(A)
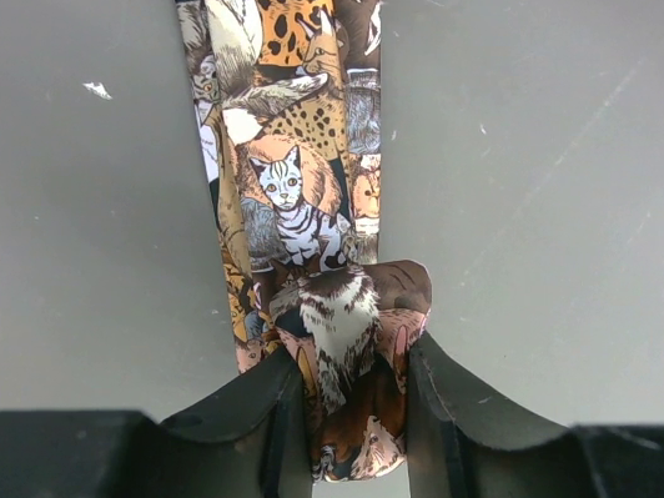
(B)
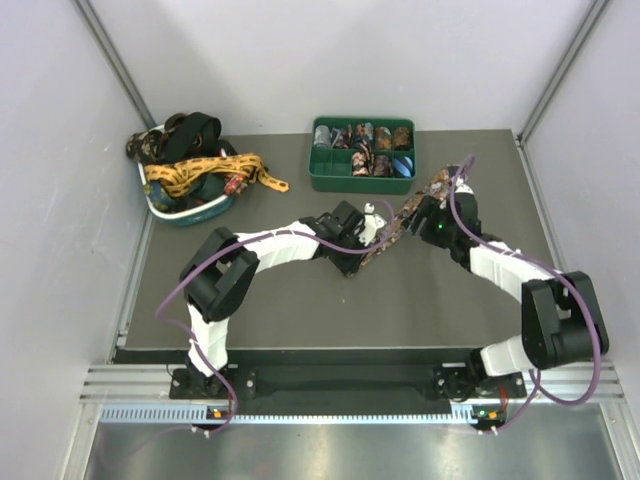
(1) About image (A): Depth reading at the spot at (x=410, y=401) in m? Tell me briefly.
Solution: Depth: 0.104 m.
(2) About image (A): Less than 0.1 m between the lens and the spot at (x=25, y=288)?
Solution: No
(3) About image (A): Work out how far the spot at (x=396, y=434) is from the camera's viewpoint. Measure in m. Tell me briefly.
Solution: It's 0.121 m away.
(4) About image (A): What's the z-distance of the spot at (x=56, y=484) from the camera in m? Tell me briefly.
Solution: Around 0.032 m.
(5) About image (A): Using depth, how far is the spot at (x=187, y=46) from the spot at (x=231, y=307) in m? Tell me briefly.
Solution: ~0.071 m
